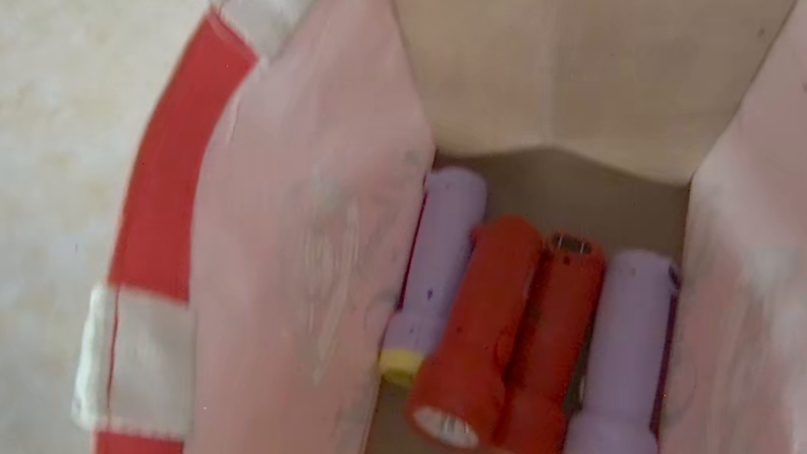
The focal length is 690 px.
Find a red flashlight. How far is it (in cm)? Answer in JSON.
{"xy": [457, 394], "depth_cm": 33.0}
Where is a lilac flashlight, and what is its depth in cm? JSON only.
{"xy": [607, 445], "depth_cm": 33.9}
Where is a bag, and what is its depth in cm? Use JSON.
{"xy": [702, 59], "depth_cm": 28.0}
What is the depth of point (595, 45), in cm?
27.6
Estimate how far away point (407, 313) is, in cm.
38.8
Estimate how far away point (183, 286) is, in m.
0.230
